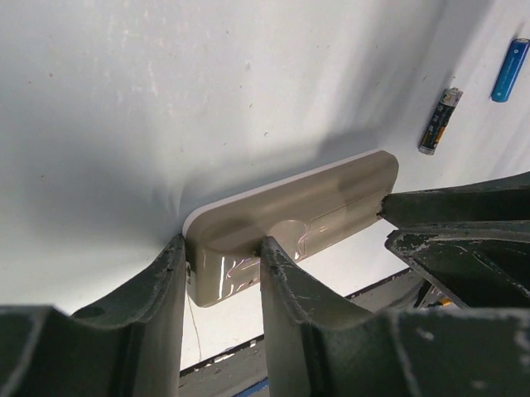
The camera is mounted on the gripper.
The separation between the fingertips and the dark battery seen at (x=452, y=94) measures 17.4cm.
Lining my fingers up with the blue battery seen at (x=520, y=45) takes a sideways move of 19.7cm right.
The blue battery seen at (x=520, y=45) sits 23.7cm from the camera.
